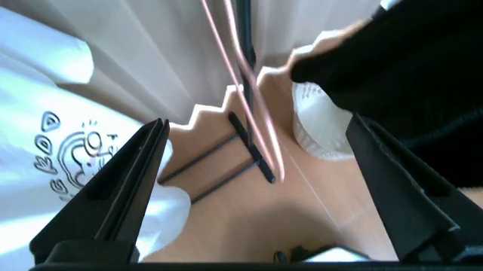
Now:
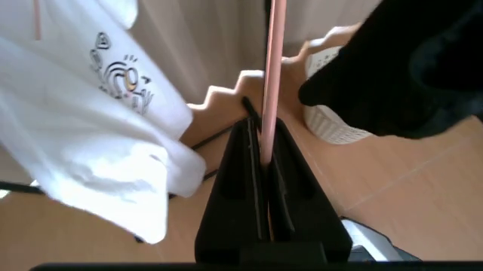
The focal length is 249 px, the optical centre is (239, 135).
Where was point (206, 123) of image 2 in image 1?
[192, 144]
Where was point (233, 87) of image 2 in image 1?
[220, 105]
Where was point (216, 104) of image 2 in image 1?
[203, 123]
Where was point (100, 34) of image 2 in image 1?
[47, 113]
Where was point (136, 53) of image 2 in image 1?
[95, 115]
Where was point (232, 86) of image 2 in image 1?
[219, 104]
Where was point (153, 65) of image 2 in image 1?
[120, 116]
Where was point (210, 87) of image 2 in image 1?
[196, 106]
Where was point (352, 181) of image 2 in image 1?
[346, 197]
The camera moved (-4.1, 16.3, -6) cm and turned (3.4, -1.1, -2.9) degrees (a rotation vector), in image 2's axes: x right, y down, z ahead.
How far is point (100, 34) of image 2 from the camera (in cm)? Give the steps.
Same point in image 1: (47, 113)
Lens distortion: small
Corrected for the turn = (47, 113) rotated by (-3.4, 1.1, 2.9) degrees = (56, 119)
Shift in y = 119 - 34 = 85 px
Pixels from centre = 119 - 135 = -16 px
Depth = (focal length * move down - pixels from centre * move ahead) / shift = (249 * 16.3 - (-16) * (-6)) / 85 = (4058.7 - 96) / 85 = 3962.7 / 85 = 46.6 cm
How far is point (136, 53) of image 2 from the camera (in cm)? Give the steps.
Same point in image 1: (95, 115)
Lens distortion: small
Corrected for the turn = (95, 115) rotated by (-3.4, 1.1, 2.9) degrees = (103, 123)
Shift in y = 123 - 53 = 70 px
Pixels from centre = 123 - 135 = -12 px
Depth = (focal length * move down - pixels from centre * move ahead) / shift = (249 * 16.3 - (-12) * (-6)) / 70 = (4058.7 - 72) / 70 = 3986.7 / 70 = 57.0 cm
